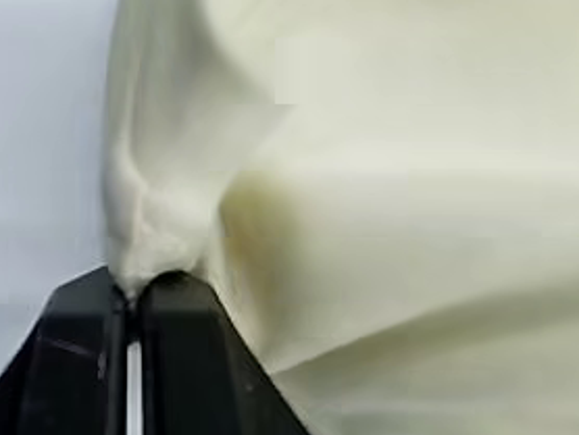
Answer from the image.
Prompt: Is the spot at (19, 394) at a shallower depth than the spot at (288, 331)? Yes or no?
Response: Yes.

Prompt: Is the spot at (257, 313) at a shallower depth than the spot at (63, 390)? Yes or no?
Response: No.

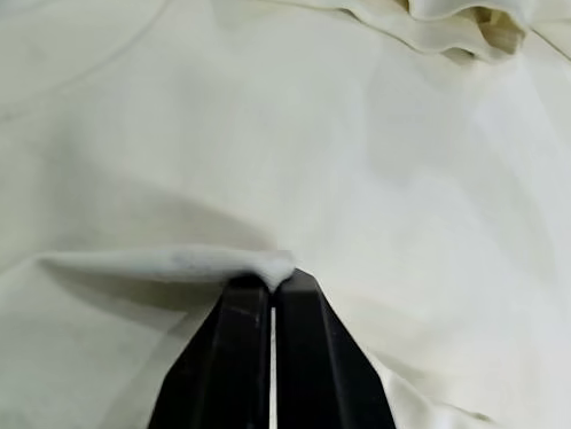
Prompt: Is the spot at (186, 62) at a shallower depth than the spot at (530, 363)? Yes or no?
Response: Yes.

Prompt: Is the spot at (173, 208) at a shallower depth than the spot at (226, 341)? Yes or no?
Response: No.

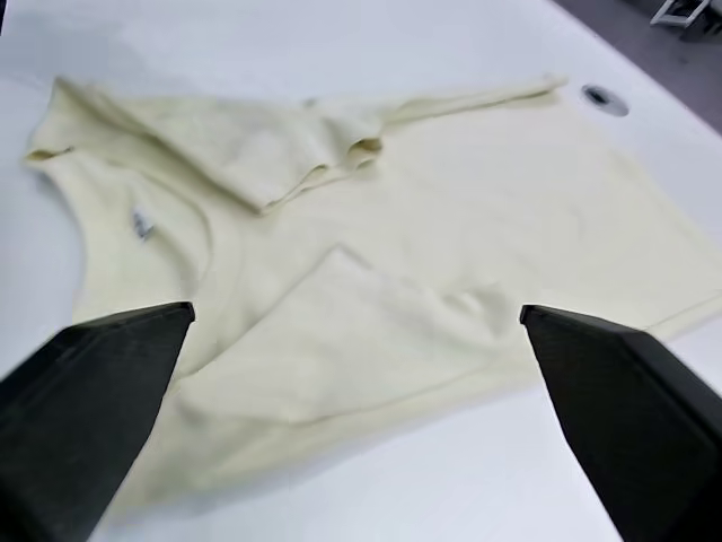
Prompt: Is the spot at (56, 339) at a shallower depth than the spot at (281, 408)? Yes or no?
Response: Yes.

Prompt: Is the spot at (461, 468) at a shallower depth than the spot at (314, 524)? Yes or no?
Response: No.

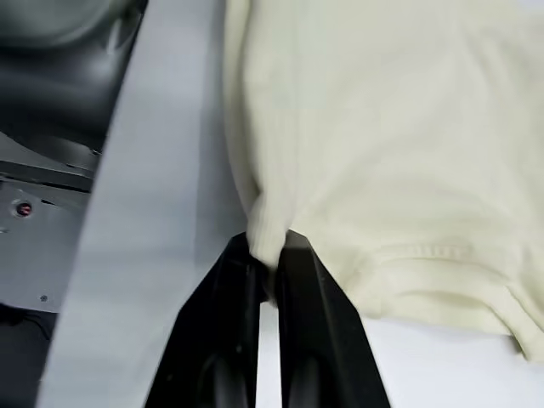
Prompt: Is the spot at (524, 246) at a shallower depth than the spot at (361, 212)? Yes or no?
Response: No.

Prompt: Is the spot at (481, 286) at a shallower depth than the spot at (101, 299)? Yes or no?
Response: No.

